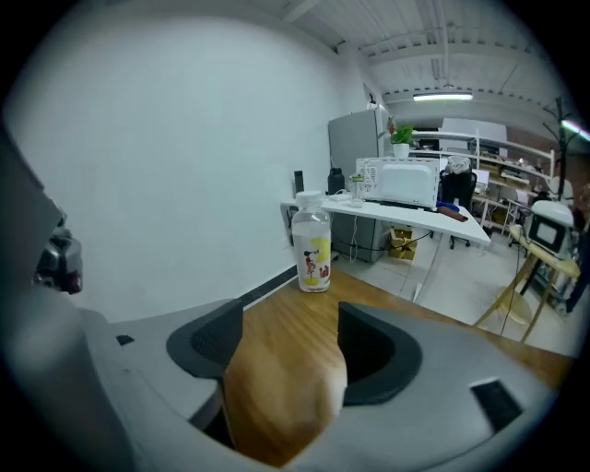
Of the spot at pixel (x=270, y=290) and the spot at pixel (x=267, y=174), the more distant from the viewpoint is the spot at pixel (x=270, y=290).
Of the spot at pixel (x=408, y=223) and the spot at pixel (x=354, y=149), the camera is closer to the spot at pixel (x=408, y=223).
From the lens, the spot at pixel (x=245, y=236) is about 96.7cm away.
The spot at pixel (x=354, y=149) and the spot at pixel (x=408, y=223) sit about 96.2cm from each other.
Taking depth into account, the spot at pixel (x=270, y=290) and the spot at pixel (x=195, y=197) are 96.7cm apart.
